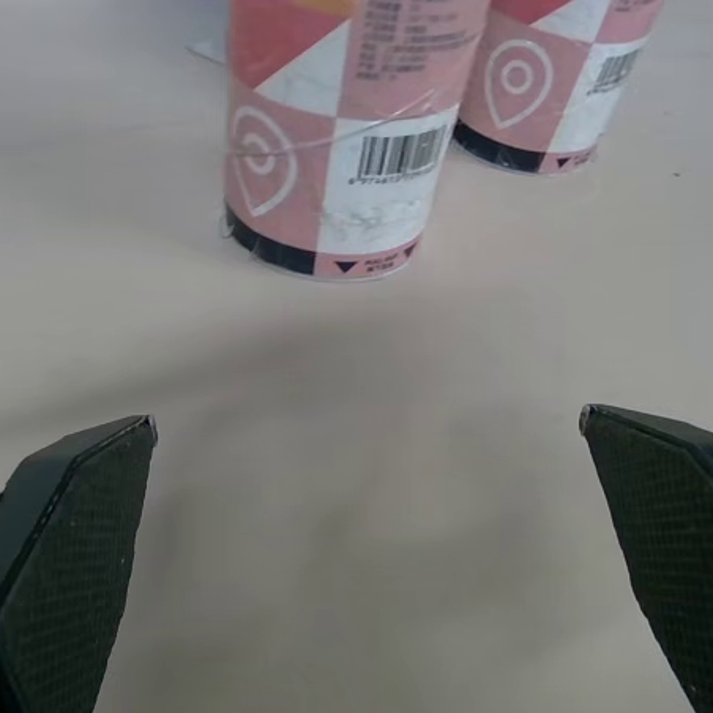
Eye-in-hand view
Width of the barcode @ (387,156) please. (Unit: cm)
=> My estimate is 1.1 cm.
